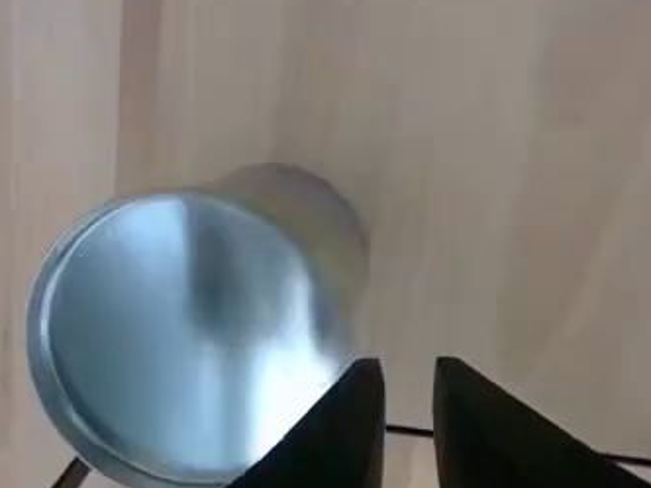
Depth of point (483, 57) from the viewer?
20.8 centimetres
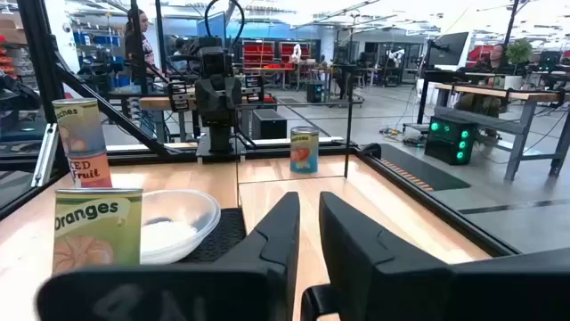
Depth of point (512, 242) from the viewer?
193.8 centimetres
